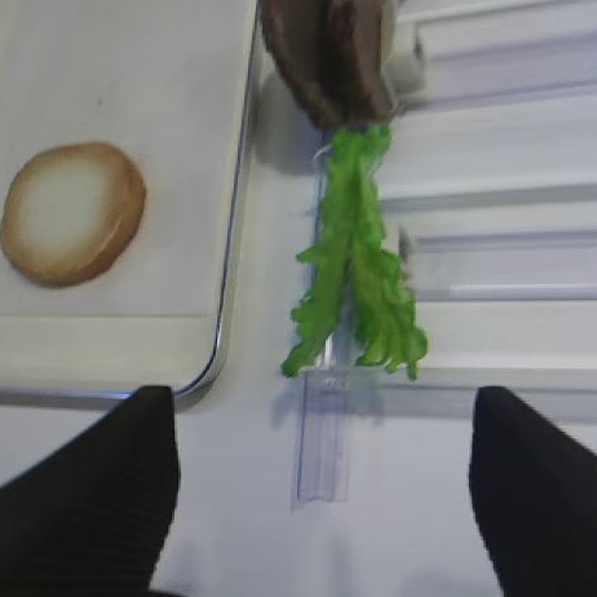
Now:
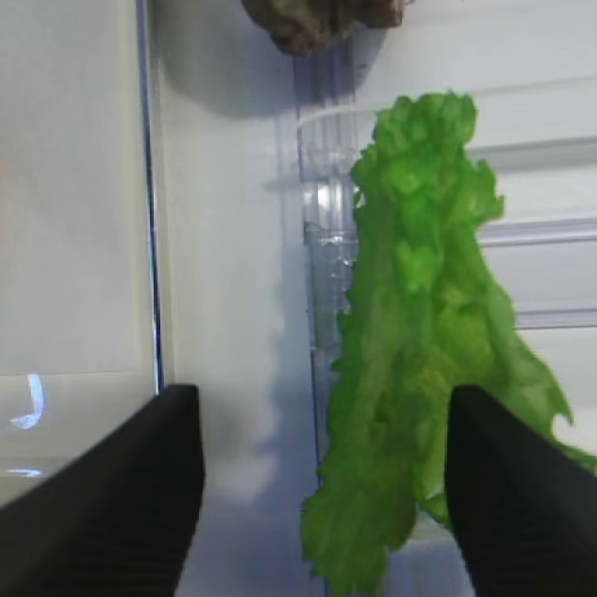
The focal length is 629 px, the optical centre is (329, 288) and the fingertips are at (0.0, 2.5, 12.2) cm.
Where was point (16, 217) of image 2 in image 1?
[153, 227]
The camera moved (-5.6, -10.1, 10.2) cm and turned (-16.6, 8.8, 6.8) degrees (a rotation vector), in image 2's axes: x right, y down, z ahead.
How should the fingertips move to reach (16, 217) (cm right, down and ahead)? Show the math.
Same point in image 1: (153, 227)
Lens distortion: small
Without the rotation = (153, 227) rotated by (16.6, -8.8, -6.8) degrees = (7, 54)
Shift in y = 54 - 217 = -163 px
Pixels from centre = 54 - 288 = -234 px
Depth = (focal length · move down - pixels from centre · move ahead) / shift = (629 · (-10.1) - (-234) · 10.2) / (-163) = (-6352.9 - (-2386.8)) / (-163) = -3966.1 / (-163) = 24.3 cm
Right of the camera = (x - centre x) · depth / focal length = (16 - 329) · 24.3 / 629 = -12.1 cm
Down from the camera = (y - centre y) · depth / focal length = (217 - 288) · 24.3 / 629 = -2.7 cm
From the fingertips = (right, down, depth) - fingertips = (-12.1, -2.7, 24.3) - (0.0, 2.5, 12.2) = (-12.1, -5.2, 12.1) cm
If I closed now, would that point be between the fingertips? no
